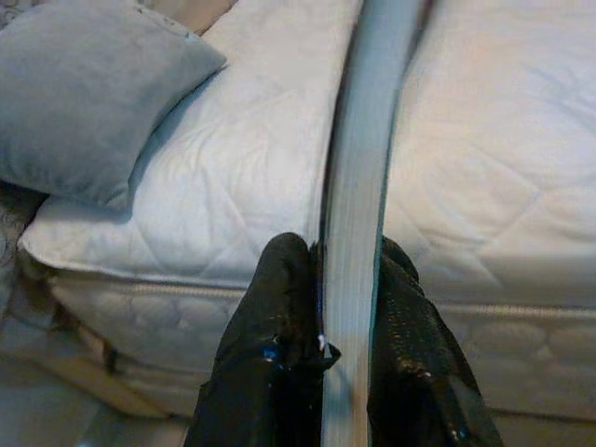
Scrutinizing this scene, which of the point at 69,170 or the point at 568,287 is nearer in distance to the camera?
the point at 568,287

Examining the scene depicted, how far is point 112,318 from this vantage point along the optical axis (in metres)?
0.539

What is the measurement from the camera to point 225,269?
0.425 meters

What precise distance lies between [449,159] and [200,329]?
0.371 meters

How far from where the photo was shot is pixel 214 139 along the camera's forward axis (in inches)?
20.65

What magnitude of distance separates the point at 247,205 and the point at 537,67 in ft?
1.306

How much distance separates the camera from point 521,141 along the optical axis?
1.260 ft

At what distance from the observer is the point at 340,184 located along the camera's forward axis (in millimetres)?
65

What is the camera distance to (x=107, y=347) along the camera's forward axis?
63.6cm

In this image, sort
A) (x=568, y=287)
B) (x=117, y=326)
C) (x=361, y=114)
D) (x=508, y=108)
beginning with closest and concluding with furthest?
(x=361, y=114), (x=568, y=287), (x=508, y=108), (x=117, y=326)

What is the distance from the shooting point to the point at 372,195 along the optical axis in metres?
0.065

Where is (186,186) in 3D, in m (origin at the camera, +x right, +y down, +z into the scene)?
(-0.139, -0.042, 0.472)

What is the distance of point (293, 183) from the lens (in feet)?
1.406

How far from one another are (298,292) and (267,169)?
0.392 meters

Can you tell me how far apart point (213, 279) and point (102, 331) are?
0.901 feet

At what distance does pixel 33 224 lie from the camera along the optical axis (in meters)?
0.500

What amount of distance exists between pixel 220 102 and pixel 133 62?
138 millimetres

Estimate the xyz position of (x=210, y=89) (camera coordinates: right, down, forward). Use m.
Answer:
(-0.151, -0.226, 0.652)

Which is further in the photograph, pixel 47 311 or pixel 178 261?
pixel 47 311

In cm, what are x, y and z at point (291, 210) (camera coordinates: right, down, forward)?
(-0.8, -1.0, 41.1)

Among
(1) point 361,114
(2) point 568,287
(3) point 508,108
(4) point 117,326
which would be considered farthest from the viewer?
(4) point 117,326

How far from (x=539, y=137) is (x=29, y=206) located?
2.065 ft

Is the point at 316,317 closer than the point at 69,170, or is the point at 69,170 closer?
the point at 316,317
